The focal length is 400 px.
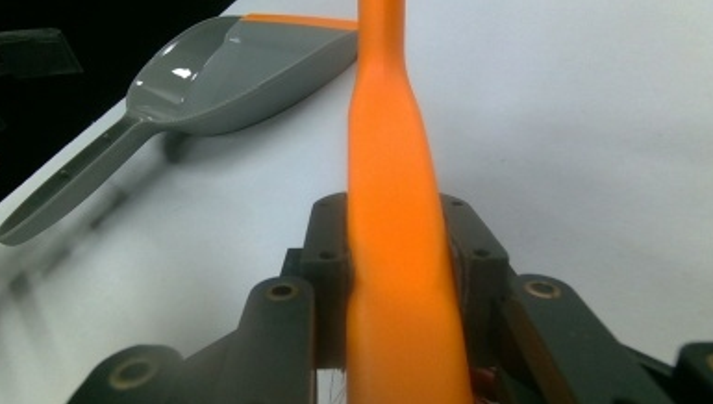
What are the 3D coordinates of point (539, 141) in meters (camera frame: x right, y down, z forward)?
(0.074, -0.024, 0.164)

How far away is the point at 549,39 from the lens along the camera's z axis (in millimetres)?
197

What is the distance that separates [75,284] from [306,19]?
24.4 centimetres

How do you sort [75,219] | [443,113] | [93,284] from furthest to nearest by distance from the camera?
[75,219]
[93,284]
[443,113]

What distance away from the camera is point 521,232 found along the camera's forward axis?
0.471 feet

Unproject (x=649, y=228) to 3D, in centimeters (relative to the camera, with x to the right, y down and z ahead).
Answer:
(9.2, 0.8, 12.7)

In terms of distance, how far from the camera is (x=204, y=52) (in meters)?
0.343

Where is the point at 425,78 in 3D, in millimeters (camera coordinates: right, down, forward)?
(37, -67, 218)

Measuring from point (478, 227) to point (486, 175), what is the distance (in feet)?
0.275

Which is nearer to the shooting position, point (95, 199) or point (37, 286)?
point (37, 286)

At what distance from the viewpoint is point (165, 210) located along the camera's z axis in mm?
244

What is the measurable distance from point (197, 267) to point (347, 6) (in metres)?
0.224

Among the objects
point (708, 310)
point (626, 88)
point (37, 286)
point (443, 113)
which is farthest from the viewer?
point (37, 286)

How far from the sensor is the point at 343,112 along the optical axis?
0.230 meters

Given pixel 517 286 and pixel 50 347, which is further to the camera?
pixel 50 347

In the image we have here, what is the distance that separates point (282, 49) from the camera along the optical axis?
0.987 ft

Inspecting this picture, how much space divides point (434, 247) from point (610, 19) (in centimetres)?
17.5

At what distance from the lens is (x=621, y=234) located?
0.130 m

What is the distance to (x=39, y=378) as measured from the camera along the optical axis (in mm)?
201

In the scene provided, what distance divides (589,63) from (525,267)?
0.103 m

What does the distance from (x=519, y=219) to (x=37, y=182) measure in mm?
402

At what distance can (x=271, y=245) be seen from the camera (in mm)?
190

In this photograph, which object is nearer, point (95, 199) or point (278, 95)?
point (278, 95)
